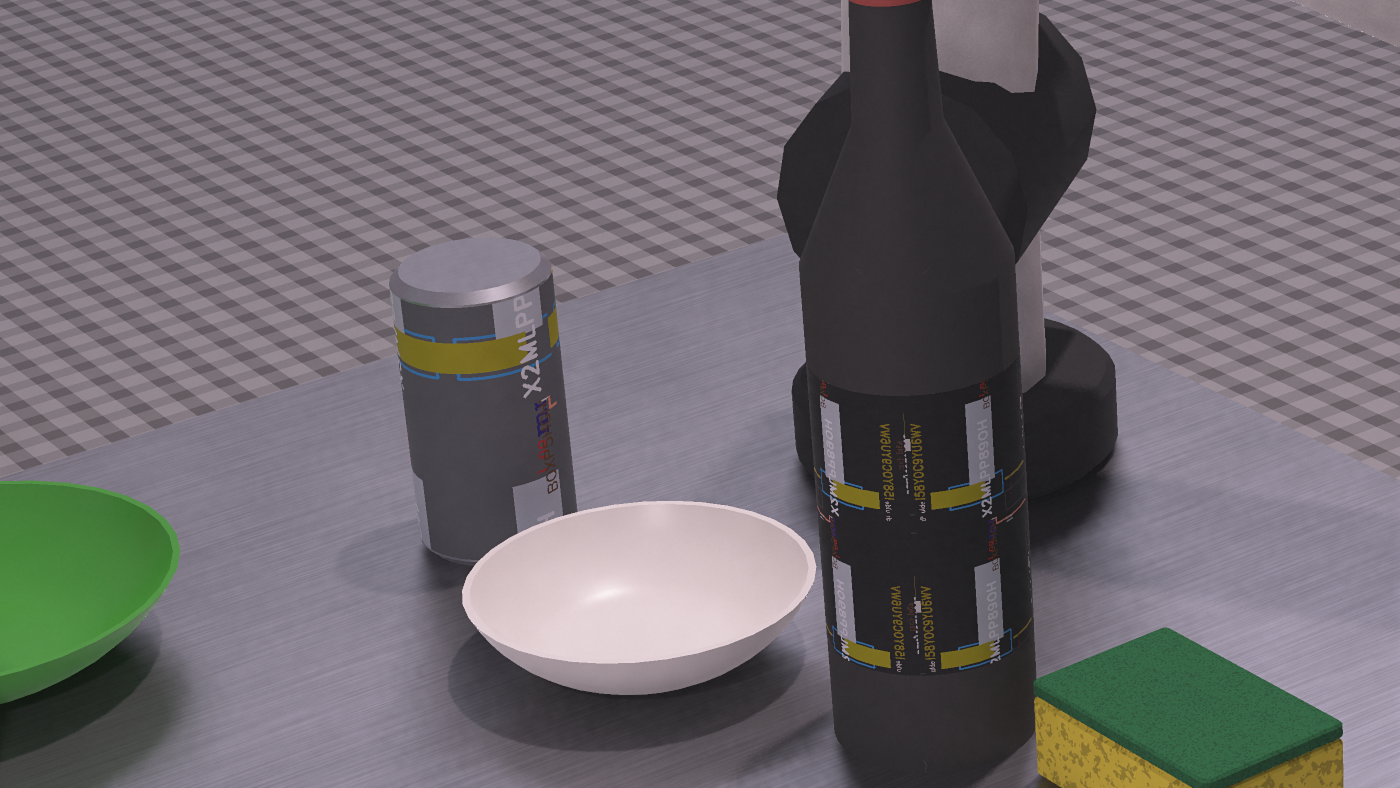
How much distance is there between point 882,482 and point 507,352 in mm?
239

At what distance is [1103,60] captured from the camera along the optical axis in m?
3.953

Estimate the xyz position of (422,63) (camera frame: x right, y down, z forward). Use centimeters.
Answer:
(-29.8, -35.5, 412.1)

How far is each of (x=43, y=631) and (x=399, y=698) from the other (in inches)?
6.48

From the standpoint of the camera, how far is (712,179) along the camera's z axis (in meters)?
3.730

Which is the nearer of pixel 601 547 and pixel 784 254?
pixel 601 547

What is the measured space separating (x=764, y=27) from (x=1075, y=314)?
886 millimetres

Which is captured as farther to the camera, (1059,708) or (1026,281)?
(1026,281)

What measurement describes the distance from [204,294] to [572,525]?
207.9 centimetres

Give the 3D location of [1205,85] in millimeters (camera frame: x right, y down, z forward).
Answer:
(509, -311, 3860)

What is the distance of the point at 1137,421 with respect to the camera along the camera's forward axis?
5.408 feet

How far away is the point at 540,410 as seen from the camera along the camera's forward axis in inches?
61.00

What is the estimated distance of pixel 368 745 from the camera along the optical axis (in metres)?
1.441

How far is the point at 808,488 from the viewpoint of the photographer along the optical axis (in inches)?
63.55

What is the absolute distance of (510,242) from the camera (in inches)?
61.66

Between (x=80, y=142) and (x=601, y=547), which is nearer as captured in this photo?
(x=601, y=547)

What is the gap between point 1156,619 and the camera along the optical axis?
4.862ft
